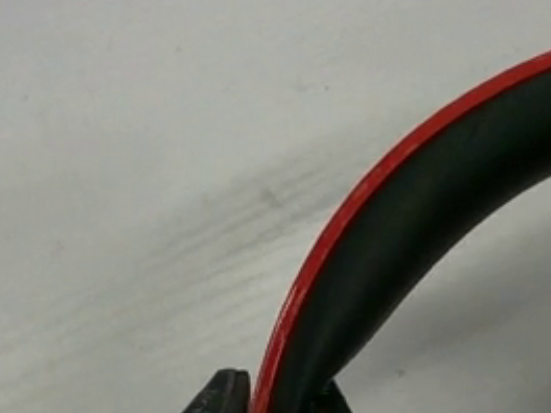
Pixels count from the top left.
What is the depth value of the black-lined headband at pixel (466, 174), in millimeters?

About 123 mm from the camera.

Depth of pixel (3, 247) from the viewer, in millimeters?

It's about 246 mm away.

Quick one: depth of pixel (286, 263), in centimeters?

It's roughly 24.6 cm from the lens.

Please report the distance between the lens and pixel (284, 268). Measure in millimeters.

Pixel (284, 268) sits about 246 mm away.

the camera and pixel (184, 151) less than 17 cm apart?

nope

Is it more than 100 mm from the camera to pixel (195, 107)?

yep

